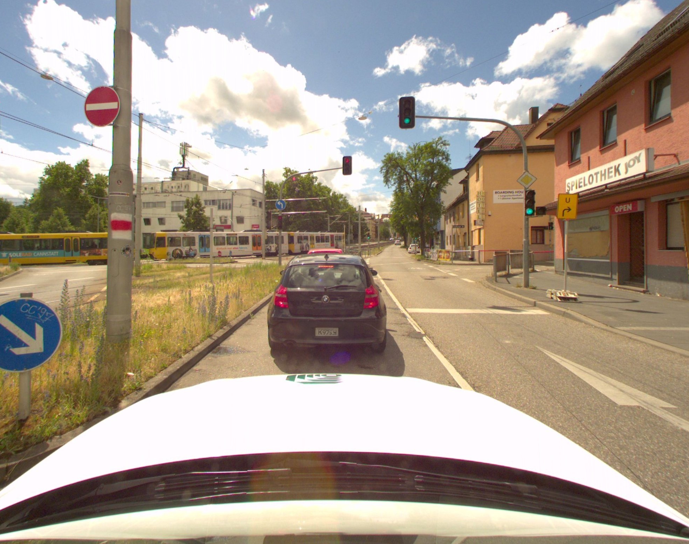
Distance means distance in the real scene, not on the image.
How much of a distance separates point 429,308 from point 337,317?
15.2 feet

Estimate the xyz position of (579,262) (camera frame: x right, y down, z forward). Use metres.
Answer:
(9.10, -0.45, 14.48)

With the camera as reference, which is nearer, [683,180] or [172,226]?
[683,180]

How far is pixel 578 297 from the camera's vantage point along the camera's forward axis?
9420mm

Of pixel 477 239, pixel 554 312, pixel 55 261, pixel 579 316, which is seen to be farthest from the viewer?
pixel 55 261

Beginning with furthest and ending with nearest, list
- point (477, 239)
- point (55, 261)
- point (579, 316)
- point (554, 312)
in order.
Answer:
point (55, 261) > point (477, 239) > point (554, 312) > point (579, 316)

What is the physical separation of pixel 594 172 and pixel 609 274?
3.48 metres

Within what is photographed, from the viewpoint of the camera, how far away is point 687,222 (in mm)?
9026

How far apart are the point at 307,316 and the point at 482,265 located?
22.9m

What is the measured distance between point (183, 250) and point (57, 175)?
47.4 metres

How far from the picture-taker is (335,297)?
4533mm

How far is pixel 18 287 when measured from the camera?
12.6 m

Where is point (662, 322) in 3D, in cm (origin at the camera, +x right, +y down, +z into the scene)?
(575, 86, 701)

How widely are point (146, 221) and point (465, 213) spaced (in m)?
68.5

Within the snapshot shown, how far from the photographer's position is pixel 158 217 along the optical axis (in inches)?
2747

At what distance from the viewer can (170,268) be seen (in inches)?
862

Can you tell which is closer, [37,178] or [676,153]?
[676,153]

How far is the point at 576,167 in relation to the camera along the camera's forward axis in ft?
47.1

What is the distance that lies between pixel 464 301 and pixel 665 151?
6.70 metres

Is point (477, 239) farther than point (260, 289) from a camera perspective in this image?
Yes

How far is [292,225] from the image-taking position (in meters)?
70.4

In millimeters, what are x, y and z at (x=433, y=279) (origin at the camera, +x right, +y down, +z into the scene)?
(3827, 280, 15746)

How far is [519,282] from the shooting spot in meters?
13.5
